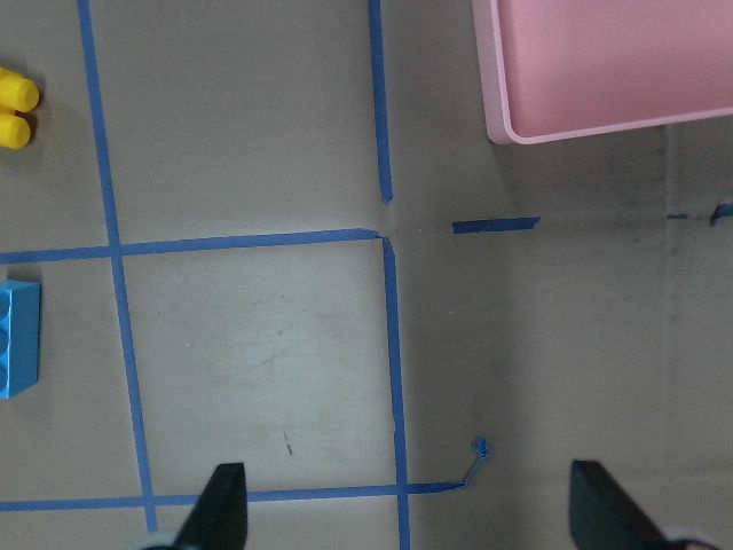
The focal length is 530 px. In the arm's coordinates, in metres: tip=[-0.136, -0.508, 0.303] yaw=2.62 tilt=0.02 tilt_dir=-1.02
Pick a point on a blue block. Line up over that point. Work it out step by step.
Blue block: pixel (18, 297)
Where the gripper would land: (392, 306)
Gap right in the picture ≈ -0.315 m
Gap up in the picture ≈ 0.016 m
Picture right, in the arm's axes = (cos(yaw), sin(yaw)) = (cos(2.62), sin(2.62)) = (-0.867, 0.498)
Picture up, in the arm's axes = (-sin(yaw), cos(yaw)) = (-0.498, -0.867)
Move = gap right × picture right + gap up × picture up = -0.315 × (-0.867, 0.498) + 0.016 × (-0.498, -0.867) = (0.265, -0.171) m
Goal = tip + move = (-0.136, -0.508) + (0.265, -0.171) = (0.129, -0.679) m
Distance to move = √(0.265² + (-0.171)²) = 0.315 m
Already lined up (within 0.02 m)? 0.315 ≥ 0.02, so no
